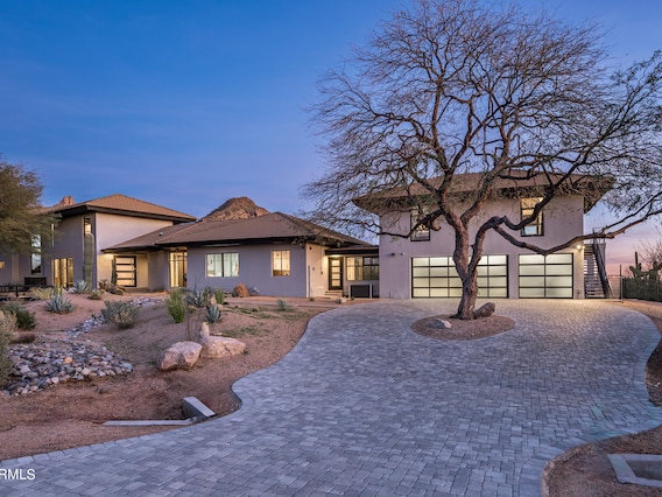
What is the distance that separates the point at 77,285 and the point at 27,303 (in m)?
3.00

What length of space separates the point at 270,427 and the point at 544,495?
3.23 meters

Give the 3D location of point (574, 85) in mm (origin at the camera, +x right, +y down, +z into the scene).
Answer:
(6409, -4289, 11308)

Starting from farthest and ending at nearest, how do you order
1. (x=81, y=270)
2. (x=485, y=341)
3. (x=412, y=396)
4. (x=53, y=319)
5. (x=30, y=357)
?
1. (x=81, y=270)
2. (x=53, y=319)
3. (x=485, y=341)
4. (x=30, y=357)
5. (x=412, y=396)

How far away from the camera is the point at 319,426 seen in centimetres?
562

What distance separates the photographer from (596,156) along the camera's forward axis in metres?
11.3

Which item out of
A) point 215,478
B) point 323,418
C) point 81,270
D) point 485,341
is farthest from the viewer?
point 81,270

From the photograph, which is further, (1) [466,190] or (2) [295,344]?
(1) [466,190]

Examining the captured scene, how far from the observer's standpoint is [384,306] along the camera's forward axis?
685 inches

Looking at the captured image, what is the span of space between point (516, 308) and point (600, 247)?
941cm

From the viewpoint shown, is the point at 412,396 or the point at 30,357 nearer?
the point at 412,396

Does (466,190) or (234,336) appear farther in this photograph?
(466,190)

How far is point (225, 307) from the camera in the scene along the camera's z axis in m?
15.1

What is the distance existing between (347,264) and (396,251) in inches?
185

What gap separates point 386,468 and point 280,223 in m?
21.4

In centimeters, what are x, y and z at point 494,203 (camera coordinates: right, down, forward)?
(789, -216, 2059)

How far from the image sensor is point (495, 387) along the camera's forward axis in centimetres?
775

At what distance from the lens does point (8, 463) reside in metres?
4.25

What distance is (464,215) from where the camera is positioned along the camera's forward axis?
13.7m

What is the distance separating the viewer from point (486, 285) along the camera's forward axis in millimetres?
21390

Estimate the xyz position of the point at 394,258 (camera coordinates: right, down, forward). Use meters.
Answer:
(3.34, 0.52, 22.44)

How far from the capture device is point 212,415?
6.43 meters

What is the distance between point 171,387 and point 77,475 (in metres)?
4.28
